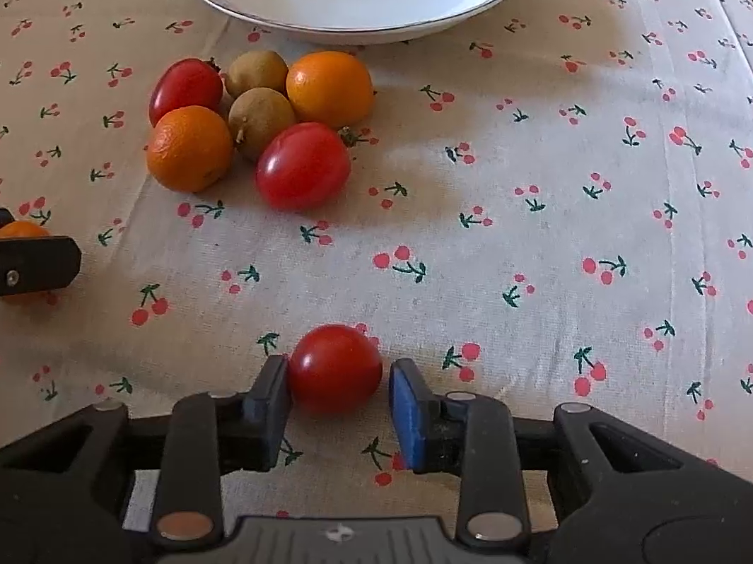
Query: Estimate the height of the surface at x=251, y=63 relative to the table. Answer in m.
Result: 0.020
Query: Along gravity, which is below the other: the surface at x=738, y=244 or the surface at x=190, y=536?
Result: surface at x=738, y=244
